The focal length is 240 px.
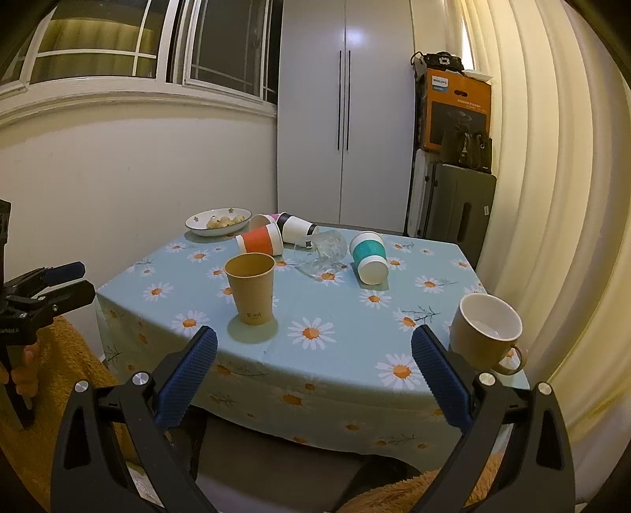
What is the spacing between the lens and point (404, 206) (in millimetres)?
1682

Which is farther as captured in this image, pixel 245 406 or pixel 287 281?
pixel 287 281

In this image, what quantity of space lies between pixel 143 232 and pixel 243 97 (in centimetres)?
99.9

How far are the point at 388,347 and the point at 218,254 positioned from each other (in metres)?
0.424

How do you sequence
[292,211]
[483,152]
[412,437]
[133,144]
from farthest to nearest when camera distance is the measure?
[292,211]
[483,152]
[133,144]
[412,437]

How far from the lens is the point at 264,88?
1.398m

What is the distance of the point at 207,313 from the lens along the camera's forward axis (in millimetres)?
354

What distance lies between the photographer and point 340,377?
0.261 meters

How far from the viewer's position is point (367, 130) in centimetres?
150.6

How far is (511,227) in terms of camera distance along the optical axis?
916 millimetres

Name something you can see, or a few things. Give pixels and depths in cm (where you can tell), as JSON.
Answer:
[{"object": "clear glass", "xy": [321, 252]}, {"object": "brown paper cup", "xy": [252, 288], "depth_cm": 30.3}, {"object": "blue daisy cloth", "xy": [339, 315], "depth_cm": 36.4}, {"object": "orange-sleeved cup", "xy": [260, 239], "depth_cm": 49.5}, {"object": "teal-sleeved cup", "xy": [368, 256], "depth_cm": 42.6}, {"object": "tan mug", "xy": [485, 335], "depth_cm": 21.6}]

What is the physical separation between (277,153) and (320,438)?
1922 millimetres

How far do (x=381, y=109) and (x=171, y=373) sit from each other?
5.979 feet

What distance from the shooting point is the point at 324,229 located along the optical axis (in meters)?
0.700

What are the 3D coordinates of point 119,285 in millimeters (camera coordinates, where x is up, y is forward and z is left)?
(-50, 401, 419)

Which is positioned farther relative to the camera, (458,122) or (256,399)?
(458,122)

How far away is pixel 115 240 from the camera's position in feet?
2.078

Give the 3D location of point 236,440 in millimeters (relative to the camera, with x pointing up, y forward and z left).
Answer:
(-483, 504, 207)
